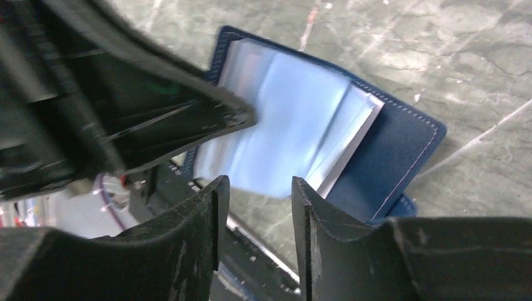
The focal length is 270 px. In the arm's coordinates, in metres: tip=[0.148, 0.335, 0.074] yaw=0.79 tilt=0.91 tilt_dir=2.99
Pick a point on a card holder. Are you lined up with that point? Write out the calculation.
Card holder: at (405, 135)
Where the gripper would land if it went straight down: (296, 169)
Offset right in the picture ≈ 0.061 m
Offset up in the picture ≈ 0.027 m
Picture right, in the arm's axes = (cos(yaw), sin(yaw)) = (cos(0.79), sin(0.79)) = (0.704, 0.710)
Picture up, in the arm's axes = (-sin(yaw), cos(yaw)) = (-0.710, 0.704)
Move = offset right × picture right + offset up × picture up = 0.061 × (0.704, 0.710) + 0.027 × (-0.710, 0.704) = (0.024, 0.062) m
Goal = tip + move = (0.148, 0.335) + (0.024, 0.062) = (0.172, 0.397) m
Distance to move = √(0.024² + 0.062²) = 0.066 m
Lined up (within 0.02 m)? 0.066 ≥ 0.02, so no
